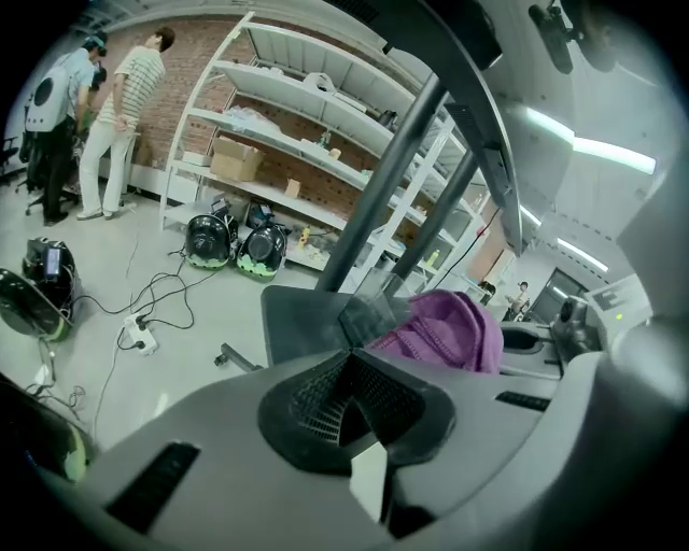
depth of the spot at 276,363
0.149 m
how far away is the spot at 240,152 from the camera in this shot
0.787 m
Measure how far the spot at 313,133 and the spot at 469,219 are from each other.
2.075 m
Please compute the straight-line distance between the spot at 278,324 and the spot at 337,331.
0.088 m
Does the camera see the spot at 278,324 at a greater distance than the spot at 469,219?
no
